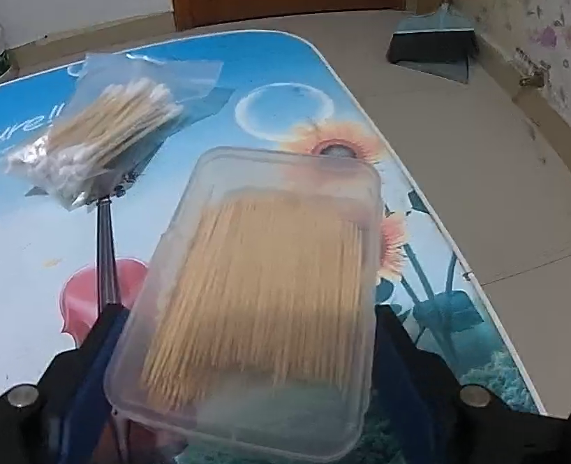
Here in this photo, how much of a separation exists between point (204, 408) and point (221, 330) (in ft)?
0.07

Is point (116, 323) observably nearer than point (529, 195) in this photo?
Yes

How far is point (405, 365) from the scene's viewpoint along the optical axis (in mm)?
89

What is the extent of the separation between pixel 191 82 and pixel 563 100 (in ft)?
3.80

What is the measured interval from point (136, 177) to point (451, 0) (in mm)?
1555

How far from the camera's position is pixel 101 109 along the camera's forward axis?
6.86 inches

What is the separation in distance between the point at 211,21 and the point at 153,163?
1462mm

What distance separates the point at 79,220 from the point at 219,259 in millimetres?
75

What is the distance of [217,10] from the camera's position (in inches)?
54.99

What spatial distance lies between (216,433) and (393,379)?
0.141 ft

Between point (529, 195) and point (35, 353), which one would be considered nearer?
point (35, 353)

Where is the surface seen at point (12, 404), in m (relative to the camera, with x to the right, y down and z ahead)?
(-0.052, 0.035, 0.066)

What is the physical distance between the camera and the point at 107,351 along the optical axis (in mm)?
93

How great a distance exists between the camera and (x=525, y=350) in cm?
70.1

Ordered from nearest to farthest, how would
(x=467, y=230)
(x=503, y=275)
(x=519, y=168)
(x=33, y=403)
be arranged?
(x=33, y=403) < (x=503, y=275) < (x=467, y=230) < (x=519, y=168)

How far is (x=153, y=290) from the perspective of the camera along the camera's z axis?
0.389 ft

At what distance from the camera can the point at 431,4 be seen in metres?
1.36

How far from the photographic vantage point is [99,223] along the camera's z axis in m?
0.16

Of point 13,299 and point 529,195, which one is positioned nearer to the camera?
point 13,299

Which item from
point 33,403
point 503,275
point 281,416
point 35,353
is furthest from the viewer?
point 503,275

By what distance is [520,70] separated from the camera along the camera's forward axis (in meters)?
1.09

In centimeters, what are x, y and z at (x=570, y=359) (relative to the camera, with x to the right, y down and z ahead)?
(56.3, 25.9, 67.8)

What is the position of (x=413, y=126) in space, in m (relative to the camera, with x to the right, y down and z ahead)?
(0.344, -0.274, 1.076)
